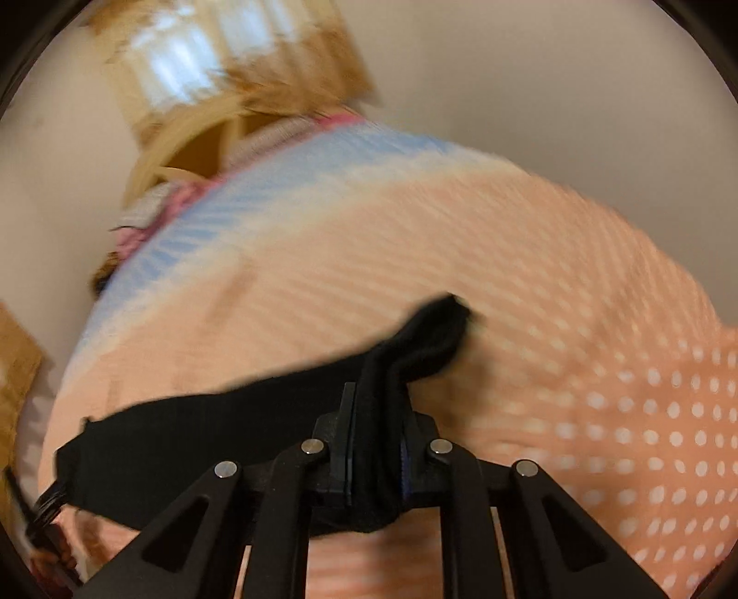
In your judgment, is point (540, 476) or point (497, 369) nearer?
point (540, 476)

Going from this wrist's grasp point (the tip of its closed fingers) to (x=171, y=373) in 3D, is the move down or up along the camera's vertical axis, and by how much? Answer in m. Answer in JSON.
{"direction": "down", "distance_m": 0.030}

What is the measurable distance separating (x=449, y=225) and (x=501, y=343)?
16.3 cm

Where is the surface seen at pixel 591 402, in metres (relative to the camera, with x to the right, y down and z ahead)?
(0.131, 0.051, 0.127)

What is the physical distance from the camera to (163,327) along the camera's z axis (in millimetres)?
378

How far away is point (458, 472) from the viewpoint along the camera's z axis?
0.07 metres

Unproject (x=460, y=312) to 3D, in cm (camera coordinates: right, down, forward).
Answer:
(4.9, -0.3, 15.3)

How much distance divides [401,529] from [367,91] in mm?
2013

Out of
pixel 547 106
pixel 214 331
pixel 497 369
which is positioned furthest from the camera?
pixel 547 106

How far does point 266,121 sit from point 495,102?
1.30m

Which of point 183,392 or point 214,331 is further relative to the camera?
point 214,331

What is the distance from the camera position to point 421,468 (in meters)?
0.07

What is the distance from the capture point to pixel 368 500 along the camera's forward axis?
7.2cm

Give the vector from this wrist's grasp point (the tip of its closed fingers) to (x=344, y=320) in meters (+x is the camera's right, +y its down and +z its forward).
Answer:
(-0.024, -0.034, 0.112)

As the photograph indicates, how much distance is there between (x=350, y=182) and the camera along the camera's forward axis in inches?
19.47

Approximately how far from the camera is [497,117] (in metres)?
0.99

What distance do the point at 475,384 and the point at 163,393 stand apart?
0.32m

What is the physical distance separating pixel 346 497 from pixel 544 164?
4.340ft

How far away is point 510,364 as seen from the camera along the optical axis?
0.543 feet

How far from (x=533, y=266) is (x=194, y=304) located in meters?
0.45

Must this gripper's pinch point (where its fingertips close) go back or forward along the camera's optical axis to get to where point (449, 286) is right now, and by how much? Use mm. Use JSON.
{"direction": "forward", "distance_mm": 100}

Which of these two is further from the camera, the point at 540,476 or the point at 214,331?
the point at 214,331

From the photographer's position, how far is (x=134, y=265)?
2.877 feet

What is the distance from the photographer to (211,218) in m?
0.73

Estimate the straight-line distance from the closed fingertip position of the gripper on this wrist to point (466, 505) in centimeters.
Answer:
7.8

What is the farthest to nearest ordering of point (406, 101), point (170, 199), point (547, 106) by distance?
point (406, 101), point (170, 199), point (547, 106)

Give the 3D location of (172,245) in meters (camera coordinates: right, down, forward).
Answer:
(-0.654, -0.237, 0.744)
